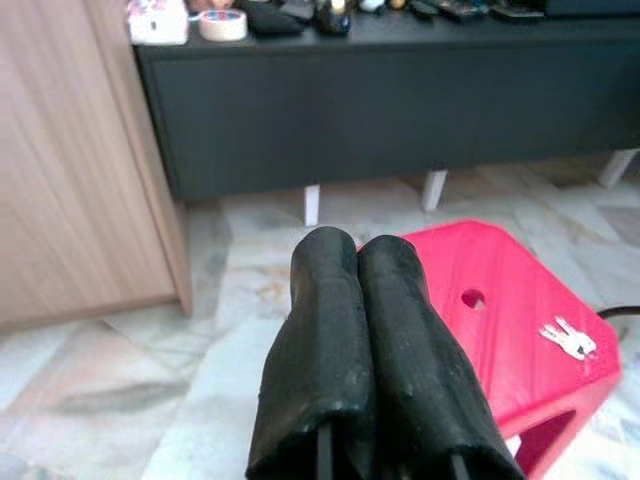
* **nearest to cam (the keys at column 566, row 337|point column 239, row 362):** keys at column 566, row 337
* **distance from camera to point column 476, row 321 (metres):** 0.462
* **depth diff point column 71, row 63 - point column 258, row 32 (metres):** -0.269
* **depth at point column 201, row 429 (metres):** 0.794
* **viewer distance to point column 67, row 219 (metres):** 0.714
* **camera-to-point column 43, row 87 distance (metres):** 0.562
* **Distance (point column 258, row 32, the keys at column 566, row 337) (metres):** 0.762
